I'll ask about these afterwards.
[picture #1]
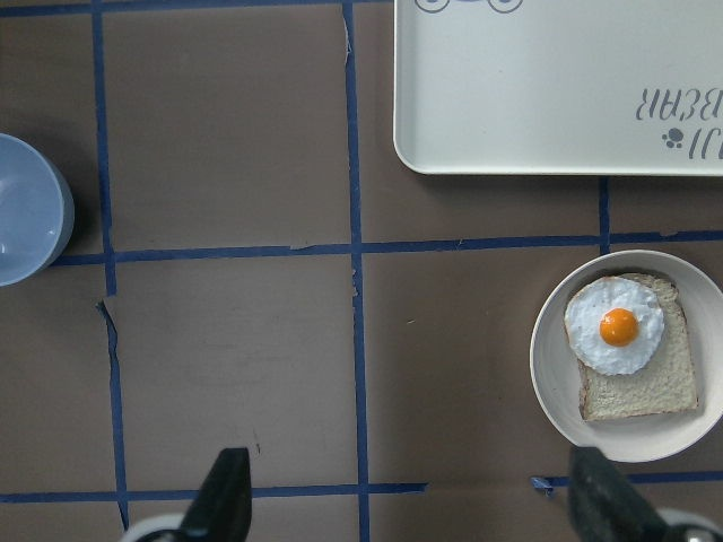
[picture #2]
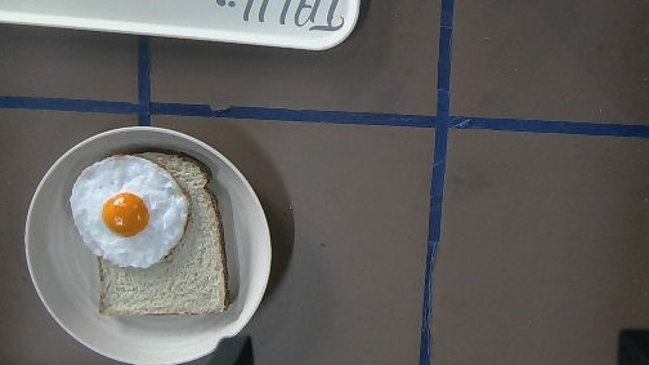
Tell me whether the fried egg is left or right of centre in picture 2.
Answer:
Left.
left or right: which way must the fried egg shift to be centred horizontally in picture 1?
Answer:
Left.
